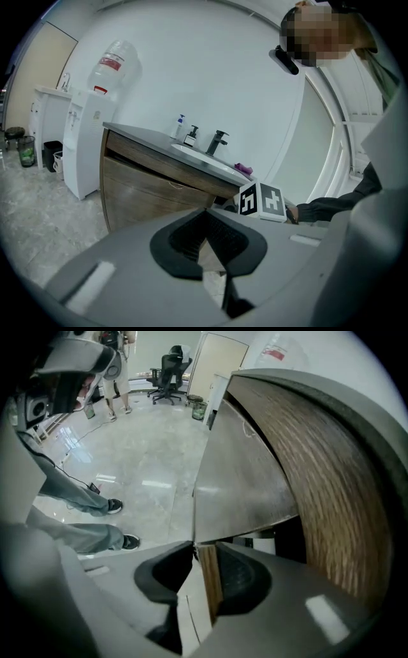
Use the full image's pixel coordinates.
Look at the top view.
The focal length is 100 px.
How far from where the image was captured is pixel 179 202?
266 millimetres

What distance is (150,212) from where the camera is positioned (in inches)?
10.51

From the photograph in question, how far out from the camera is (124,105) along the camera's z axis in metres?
0.55

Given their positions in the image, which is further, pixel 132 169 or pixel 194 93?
pixel 194 93

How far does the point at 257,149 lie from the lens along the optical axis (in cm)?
72.3

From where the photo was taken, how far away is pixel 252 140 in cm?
70.3

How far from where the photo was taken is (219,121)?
0.65 meters

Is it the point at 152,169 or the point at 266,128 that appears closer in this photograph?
the point at 152,169

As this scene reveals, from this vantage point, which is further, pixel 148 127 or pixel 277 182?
pixel 277 182

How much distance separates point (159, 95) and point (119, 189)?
65.3 cm

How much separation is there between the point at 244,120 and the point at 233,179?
579mm

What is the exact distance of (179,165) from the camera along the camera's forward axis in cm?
23.6

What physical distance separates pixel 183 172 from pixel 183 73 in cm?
74.2

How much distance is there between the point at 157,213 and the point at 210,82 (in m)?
0.82

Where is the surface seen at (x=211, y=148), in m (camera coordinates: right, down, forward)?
(0.049, -0.094, 0.631)

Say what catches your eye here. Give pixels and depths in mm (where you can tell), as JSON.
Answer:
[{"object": "tap", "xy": [216, 142], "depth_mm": 618}, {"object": "small bin", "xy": [25, 150]}, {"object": "wooden vanity cabinet", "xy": [153, 191], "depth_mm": 248}, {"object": "water dispenser", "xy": [86, 146]}]

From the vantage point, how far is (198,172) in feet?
0.80

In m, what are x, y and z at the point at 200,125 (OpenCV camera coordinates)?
(-0.020, -0.256, 0.647)
